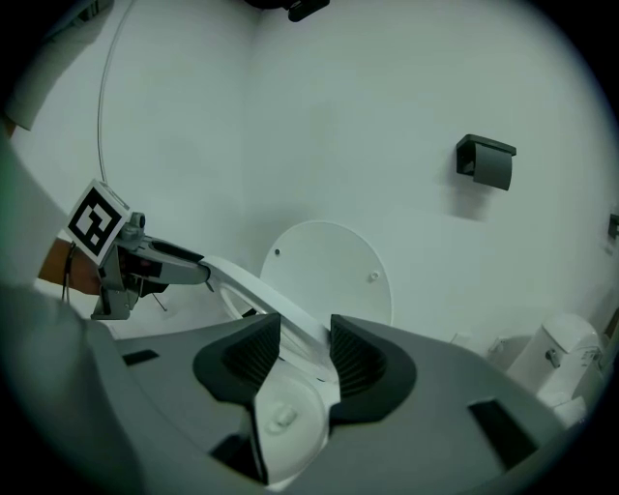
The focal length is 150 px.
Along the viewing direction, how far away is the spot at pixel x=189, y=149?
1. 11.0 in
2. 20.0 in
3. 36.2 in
2
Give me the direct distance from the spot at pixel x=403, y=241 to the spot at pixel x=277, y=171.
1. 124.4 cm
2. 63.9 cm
2
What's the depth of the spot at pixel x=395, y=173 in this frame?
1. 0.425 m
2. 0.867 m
1
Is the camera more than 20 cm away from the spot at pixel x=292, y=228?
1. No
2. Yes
2
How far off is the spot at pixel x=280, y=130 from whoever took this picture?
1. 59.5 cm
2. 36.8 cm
1
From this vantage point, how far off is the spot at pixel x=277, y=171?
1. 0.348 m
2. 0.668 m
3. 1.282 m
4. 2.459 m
2
